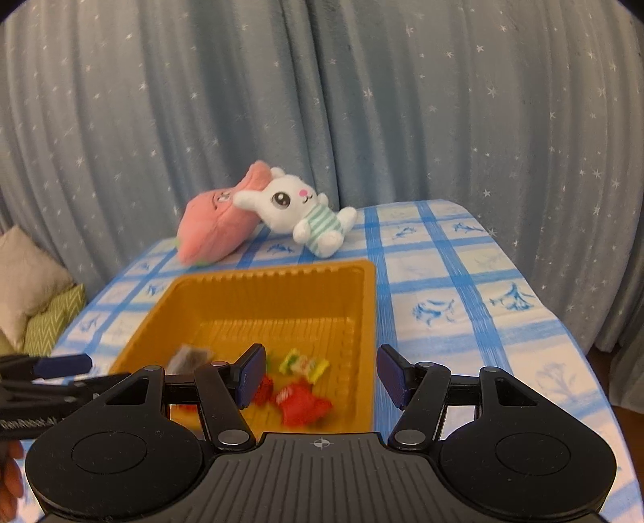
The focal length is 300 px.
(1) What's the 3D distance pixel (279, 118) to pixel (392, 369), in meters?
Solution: 0.607 meters
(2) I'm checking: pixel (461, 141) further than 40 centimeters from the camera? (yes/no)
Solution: yes
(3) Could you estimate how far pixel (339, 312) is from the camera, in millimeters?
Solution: 351 millimeters
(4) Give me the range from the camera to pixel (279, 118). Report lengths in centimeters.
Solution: 57.2 centimeters
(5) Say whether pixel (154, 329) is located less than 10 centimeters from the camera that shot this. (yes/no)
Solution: no
